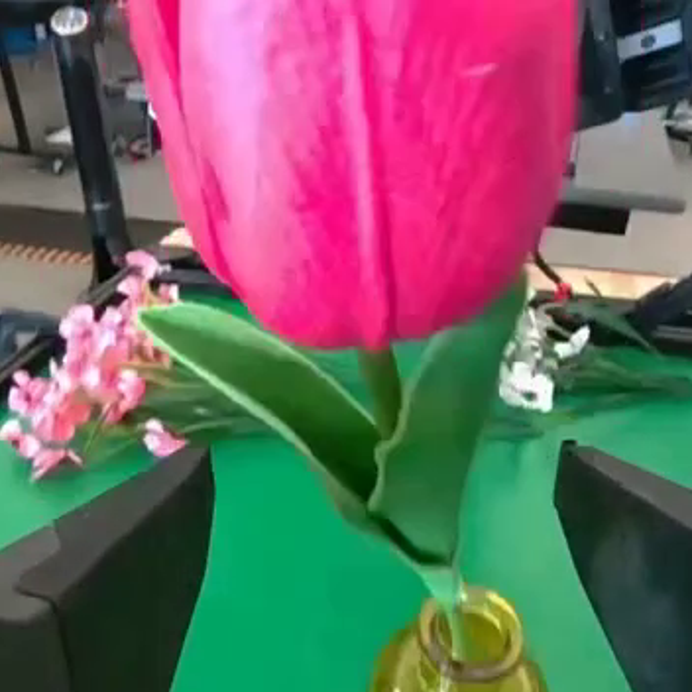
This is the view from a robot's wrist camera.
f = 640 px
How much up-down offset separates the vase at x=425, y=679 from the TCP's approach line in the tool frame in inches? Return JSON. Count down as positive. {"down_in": 4.3}
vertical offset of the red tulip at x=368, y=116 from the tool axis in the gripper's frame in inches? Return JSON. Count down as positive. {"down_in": -2.2}
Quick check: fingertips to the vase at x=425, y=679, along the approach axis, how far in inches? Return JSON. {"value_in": 2.3}
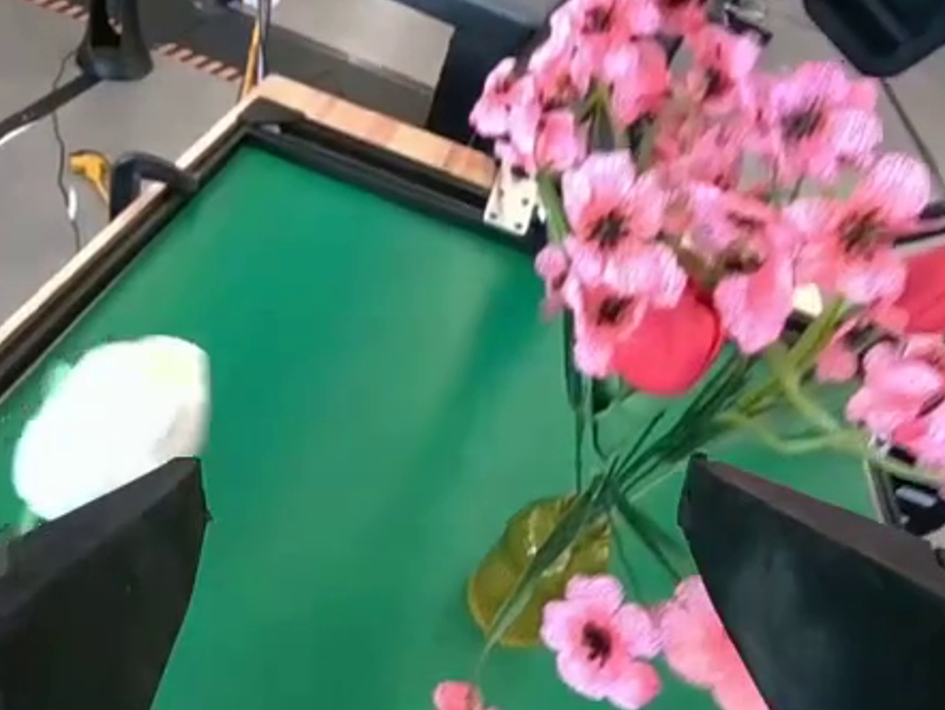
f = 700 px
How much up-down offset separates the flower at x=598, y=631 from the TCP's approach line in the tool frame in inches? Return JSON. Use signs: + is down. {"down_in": 3.4}
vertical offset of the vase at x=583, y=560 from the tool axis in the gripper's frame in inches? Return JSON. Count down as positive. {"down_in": 7.4}
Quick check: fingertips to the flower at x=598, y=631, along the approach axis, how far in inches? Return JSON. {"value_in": 2.7}
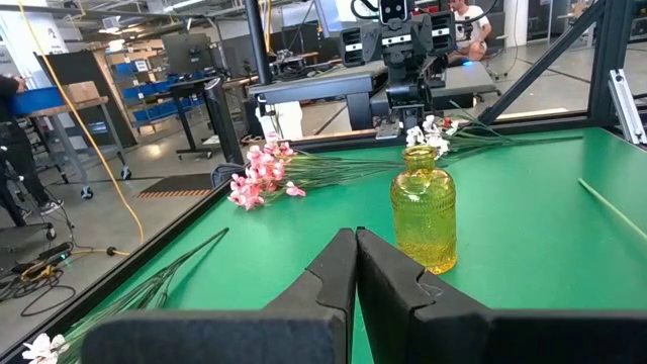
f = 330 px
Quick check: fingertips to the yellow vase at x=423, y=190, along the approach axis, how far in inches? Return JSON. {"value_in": 7.6}
